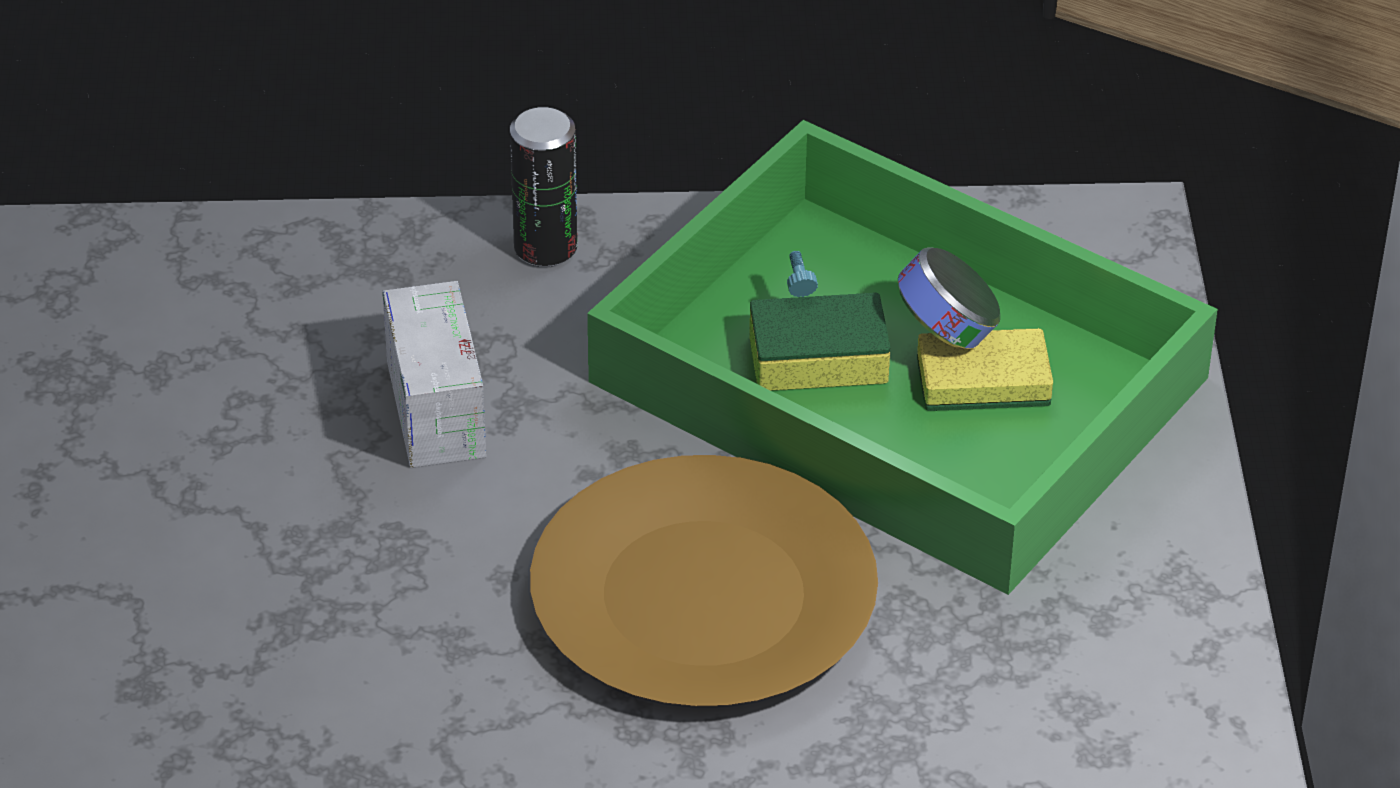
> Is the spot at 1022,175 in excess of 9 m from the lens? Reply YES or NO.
NO.
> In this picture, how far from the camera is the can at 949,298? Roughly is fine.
Estimated at 3.0 m.
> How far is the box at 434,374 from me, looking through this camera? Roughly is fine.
I'd estimate 2.9 m.
